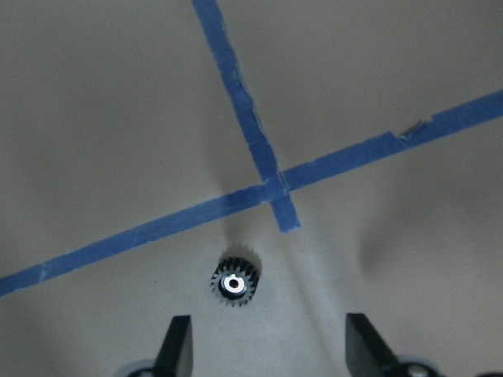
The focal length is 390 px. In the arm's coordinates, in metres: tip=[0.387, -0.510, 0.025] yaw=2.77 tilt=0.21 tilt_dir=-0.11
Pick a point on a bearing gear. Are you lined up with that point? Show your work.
Bearing gear: pixel (234, 279)
Going straight down, the gripper lands at: (276, 303)
Offset right in the picture ≈ -0.020 m
Offset up in the picture ≈ 0.012 m
Picture right, in the arm's axes = (cos(yaw), sin(yaw)) = (cos(2.77), sin(2.77)) = (-0.932, 0.363)
Picture up, in the arm's axes = (-sin(yaw), cos(yaw)) = (-0.363, -0.932)
Move = offset right * picture right + offset up * picture up = -0.020 * (-0.932, 0.363) + 0.012 * (-0.363, -0.932) = (0.014, -0.018) m
Target = tip + move = (0.387, -0.510) + (0.014, -0.018) = (0.401, -0.528) m
Length of the move = sqrt(0.014^2 + (-0.018)^2) = 0.023 m
Lined up (within 0.02 m)? 0.023 >= 0.02, so no
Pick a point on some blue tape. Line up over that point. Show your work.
Blue tape: pixel (285, 221)
Going straight down, the gripper lands at: (276, 303)
Offset right in the picture ≈ 0.005 m
Offset up in the picture ≈ 0.042 m
Picture right, in the arm's axes = (cos(yaw), sin(yaw)) = (cos(2.77), sin(2.77)) = (-0.932, 0.363)
Picture up, in the arm's axes = (-sin(yaw), cos(yaw)) = (-0.363, -0.932)
Move = offset right * picture right + offset up * picture up = 0.005 * (-0.932, 0.363) + 0.042 * (-0.363, -0.932) = (-0.020, -0.037) m
Target = tip + move = (0.387, -0.510) + (-0.020, -0.037) = (0.367, -0.547) m
Length of the move = sqrt((-0.020)^2 + (-0.037)^2) = 0.042 m
Lined up already (within 0.02 m)? 0.042 >= 0.02, so no
